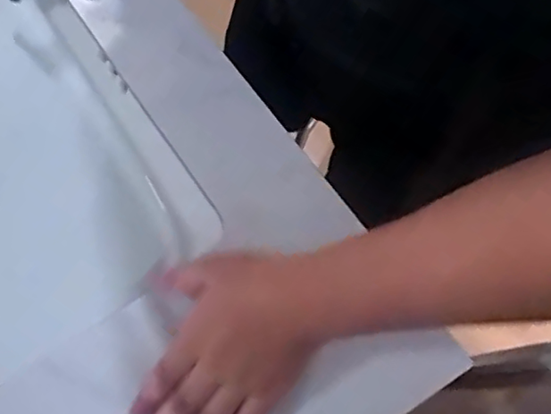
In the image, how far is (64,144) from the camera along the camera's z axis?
0.66 m

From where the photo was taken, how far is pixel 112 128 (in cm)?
66.8

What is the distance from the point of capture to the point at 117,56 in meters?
0.52

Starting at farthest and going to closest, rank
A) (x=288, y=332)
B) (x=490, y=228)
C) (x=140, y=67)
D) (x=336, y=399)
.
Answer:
(x=140, y=67) > (x=336, y=399) > (x=288, y=332) > (x=490, y=228)

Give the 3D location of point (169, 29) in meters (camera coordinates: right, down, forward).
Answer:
(-0.101, -0.169, 0.530)

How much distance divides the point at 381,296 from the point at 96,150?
427 millimetres

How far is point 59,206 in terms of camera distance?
25.14 inches

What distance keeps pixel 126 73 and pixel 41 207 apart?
0.22 meters

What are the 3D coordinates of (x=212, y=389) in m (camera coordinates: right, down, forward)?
(-0.045, 0.128, 0.409)

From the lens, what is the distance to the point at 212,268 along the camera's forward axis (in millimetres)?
415

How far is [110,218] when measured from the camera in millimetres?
636

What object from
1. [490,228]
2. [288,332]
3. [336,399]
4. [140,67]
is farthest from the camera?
[140,67]

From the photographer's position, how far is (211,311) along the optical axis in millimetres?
410

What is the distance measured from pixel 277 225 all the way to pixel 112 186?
26.1cm

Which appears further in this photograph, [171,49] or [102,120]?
[102,120]

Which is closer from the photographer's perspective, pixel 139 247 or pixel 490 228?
pixel 490 228

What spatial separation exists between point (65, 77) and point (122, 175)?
0.450ft

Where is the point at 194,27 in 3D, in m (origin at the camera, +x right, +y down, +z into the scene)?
(-0.077, -0.170, 0.530)

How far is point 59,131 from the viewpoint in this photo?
657 millimetres

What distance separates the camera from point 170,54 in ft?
1.72

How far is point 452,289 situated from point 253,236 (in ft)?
0.61

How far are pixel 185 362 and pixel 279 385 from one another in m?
0.07

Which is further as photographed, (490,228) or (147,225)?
(147,225)
